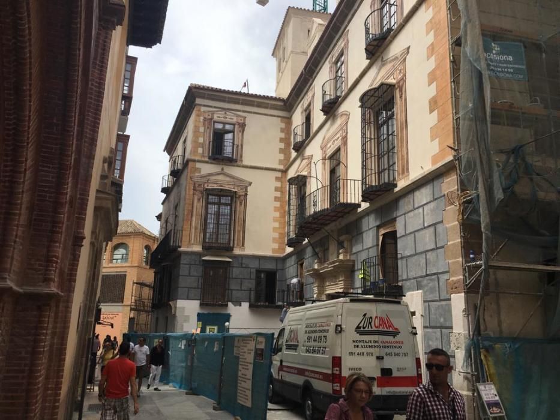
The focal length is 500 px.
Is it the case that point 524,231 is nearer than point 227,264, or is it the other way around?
point 524,231

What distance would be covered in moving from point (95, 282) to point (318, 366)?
25.1ft

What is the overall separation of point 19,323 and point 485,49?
34.8 ft

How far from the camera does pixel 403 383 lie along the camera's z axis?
957cm

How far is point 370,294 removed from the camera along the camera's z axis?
542 inches

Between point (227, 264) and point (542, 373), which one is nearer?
point (542, 373)

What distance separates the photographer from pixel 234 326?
2409 centimetres

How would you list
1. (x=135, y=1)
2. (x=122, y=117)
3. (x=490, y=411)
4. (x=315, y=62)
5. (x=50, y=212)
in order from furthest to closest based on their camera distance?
(x=315, y=62)
(x=122, y=117)
(x=135, y=1)
(x=490, y=411)
(x=50, y=212)

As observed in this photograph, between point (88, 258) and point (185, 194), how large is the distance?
49.4 ft

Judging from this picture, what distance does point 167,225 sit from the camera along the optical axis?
99.7 ft

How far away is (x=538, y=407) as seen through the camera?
9547 mm

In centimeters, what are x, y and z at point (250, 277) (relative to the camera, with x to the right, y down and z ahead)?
(-148, 339, 2489)

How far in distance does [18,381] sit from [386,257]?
1051 centimetres

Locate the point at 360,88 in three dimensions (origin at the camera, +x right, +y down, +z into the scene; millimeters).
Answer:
(2802, -4234, 17266)

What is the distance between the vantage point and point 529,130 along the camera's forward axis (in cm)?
1127

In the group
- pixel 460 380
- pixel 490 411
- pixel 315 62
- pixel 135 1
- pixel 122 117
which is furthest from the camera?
pixel 315 62

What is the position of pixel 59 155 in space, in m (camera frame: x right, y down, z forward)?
(-2.98, -0.74, 6.68)

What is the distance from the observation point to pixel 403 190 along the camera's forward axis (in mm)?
13398

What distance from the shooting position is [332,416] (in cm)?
390

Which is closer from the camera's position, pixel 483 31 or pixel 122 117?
pixel 483 31

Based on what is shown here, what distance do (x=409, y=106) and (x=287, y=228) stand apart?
12254 mm

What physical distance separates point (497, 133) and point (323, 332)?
5.88m

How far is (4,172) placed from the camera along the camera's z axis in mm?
5918
